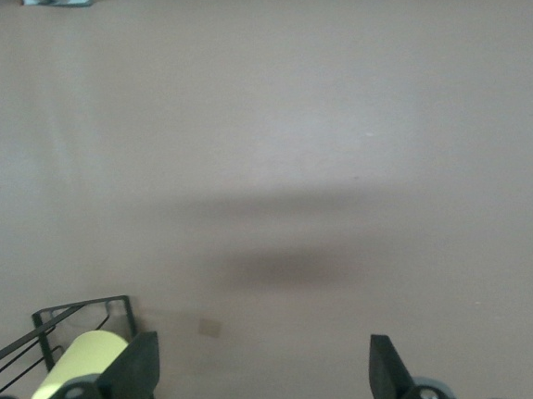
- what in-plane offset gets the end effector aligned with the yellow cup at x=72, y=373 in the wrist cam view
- About 0.189m to the left and 0.108m down.
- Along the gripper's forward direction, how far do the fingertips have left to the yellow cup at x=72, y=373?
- Around 0.153m to go.
